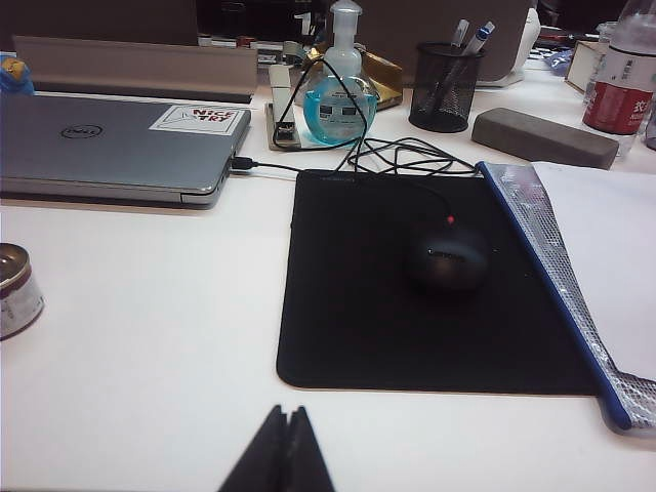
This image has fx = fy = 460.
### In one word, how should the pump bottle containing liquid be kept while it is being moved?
Upright

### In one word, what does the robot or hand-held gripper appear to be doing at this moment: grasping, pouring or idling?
Idling

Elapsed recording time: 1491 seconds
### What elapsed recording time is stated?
The stated elapsed recording time is 1491 seconds.

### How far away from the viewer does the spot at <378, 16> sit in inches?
The spot at <378, 16> has a depth from the camera of 29.2 inches.

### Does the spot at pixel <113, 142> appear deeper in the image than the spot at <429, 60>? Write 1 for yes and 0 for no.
0

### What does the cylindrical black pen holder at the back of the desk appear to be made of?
The pen holder appears to be made of metal mesh.

